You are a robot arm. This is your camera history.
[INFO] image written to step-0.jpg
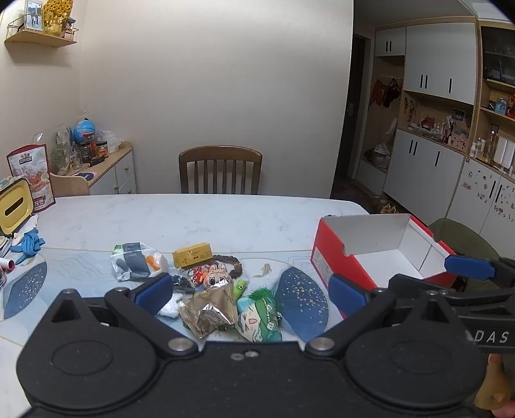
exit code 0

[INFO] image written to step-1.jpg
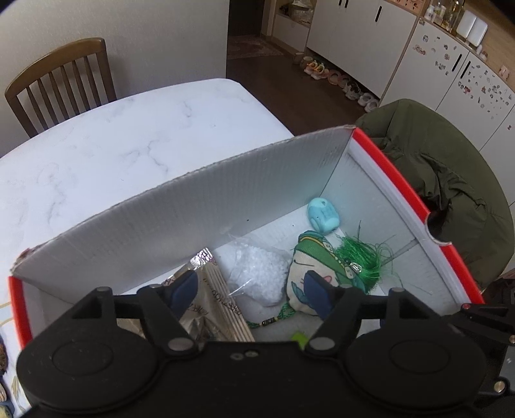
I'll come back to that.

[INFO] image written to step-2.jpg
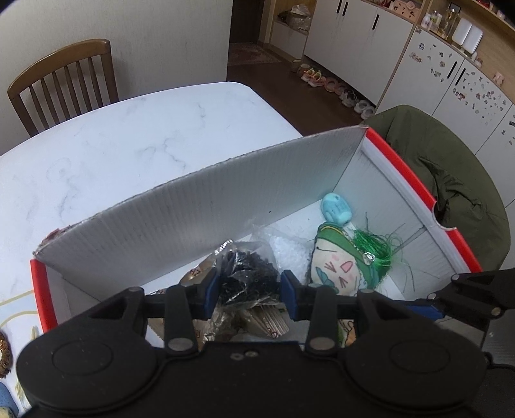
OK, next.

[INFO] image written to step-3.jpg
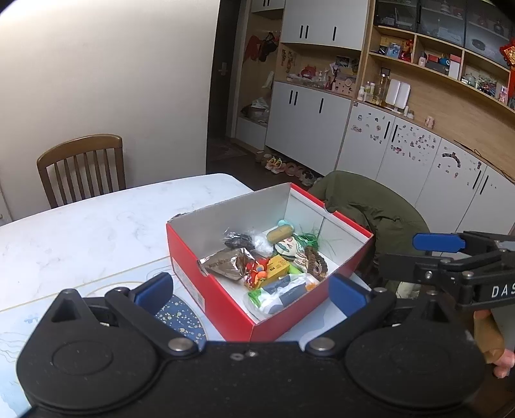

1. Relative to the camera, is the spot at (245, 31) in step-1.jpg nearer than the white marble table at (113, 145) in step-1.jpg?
no
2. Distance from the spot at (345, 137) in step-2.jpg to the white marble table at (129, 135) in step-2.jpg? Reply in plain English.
Straight-line distance, the white marble table at (129, 135) in step-2.jpg to the spot at (345, 137) in step-2.jpg: 10.9 in.
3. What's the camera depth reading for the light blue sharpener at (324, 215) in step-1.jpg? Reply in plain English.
The depth of the light blue sharpener at (324, 215) in step-1.jpg is 8.9 in.
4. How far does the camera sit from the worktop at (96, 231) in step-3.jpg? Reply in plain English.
The camera sees the worktop at (96, 231) in step-3.jpg at a depth of 17.5 in.
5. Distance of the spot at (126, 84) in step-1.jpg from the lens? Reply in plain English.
From the lens, the spot at (126, 84) in step-1.jpg is about 33.0 in away.
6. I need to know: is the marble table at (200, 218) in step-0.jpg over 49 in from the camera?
no
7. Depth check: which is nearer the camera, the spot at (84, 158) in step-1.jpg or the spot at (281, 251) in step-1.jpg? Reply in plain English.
For the spot at (84, 158) in step-1.jpg versus the spot at (281, 251) in step-1.jpg, closer to the camera is the spot at (281, 251) in step-1.jpg.
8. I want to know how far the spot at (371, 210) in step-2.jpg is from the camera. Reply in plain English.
The camera is separated from the spot at (371, 210) in step-2.jpg by 8.7 in.
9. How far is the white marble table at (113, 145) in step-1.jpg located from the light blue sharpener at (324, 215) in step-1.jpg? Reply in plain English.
From the white marble table at (113, 145) in step-1.jpg to the light blue sharpener at (324, 215) in step-1.jpg it is 11.0 in.
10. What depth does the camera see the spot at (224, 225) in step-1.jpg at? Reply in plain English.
From where the picture was taken, the spot at (224, 225) in step-1.jpg is about 7.6 in away.
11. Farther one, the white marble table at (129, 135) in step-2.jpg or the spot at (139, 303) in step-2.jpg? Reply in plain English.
Comparing the spot at (139, 303) in step-2.jpg and the white marble table at (129, 135) in step-2.jpg, the more distant object is the white marble table at (129, 135) in step-2.jpg.
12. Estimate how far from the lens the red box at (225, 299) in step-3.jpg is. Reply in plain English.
The scene depth at the red box at (225, 299) in step-3.jpg is 10.1 in.
